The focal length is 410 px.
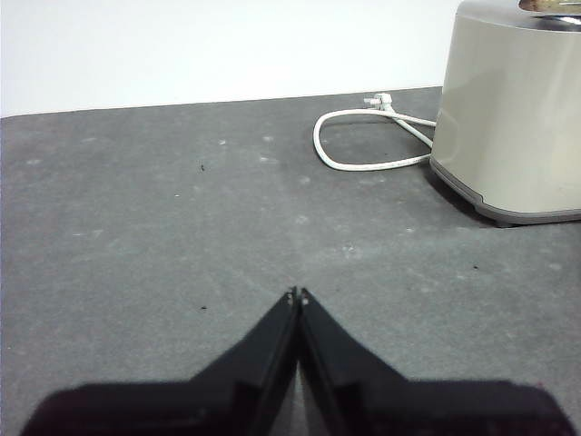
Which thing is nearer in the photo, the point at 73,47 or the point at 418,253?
the point at 418,253

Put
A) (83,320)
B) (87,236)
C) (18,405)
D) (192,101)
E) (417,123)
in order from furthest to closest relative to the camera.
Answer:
(192,101) > (417,123) > (87,236) > (83,320) > (18,405)

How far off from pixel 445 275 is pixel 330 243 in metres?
0.10

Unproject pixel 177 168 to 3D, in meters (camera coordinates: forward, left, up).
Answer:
(0.510, 0.148, 0.062)

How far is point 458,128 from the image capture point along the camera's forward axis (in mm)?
395

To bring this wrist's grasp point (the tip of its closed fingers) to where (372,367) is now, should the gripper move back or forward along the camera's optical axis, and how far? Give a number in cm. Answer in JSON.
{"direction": "back", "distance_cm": 4.9}

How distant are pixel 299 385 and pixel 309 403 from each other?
0.16m

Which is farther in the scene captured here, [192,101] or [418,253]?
[192,101]

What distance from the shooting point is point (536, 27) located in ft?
0.97

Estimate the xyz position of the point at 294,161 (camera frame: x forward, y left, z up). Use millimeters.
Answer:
(525, 3, 73)

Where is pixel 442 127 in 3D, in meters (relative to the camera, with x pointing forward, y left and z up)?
(0.427, -0.150, 0.094)

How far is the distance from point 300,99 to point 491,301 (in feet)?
1.80

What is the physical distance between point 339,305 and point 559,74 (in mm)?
233

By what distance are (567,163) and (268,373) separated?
352 mm

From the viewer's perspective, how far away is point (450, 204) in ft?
1.39

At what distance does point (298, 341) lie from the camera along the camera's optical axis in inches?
4.50

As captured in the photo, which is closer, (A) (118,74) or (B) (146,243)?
(B) (146,243)

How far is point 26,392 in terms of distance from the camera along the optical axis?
0.25 meters

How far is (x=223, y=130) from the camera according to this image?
2.046 feet

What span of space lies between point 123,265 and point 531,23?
14.49 inches

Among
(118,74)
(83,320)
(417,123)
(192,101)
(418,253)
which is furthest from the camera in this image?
(192,101)

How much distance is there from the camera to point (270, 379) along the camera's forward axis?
0.08 meters

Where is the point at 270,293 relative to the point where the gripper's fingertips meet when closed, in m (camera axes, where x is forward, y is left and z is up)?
(0.183, 0.021, -0.031)

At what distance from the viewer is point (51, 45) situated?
652 mm

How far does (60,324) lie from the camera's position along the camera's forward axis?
292mm

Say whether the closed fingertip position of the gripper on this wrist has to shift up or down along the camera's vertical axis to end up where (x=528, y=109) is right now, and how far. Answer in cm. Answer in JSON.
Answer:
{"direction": "up", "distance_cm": 11.2}

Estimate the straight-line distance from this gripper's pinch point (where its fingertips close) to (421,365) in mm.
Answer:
163
